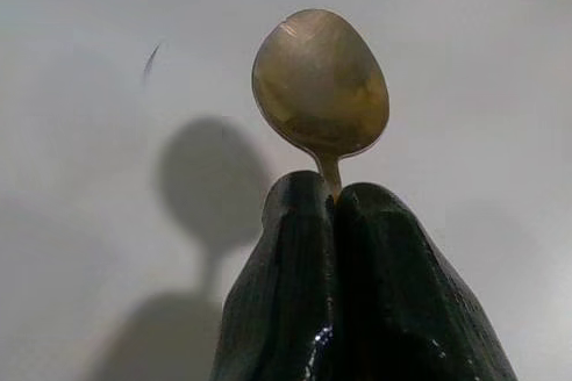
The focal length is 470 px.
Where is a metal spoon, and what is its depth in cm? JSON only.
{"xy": [320, 84], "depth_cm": 13.1}
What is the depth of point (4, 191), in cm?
12.3
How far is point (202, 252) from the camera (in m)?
0.126
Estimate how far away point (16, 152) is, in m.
0.133
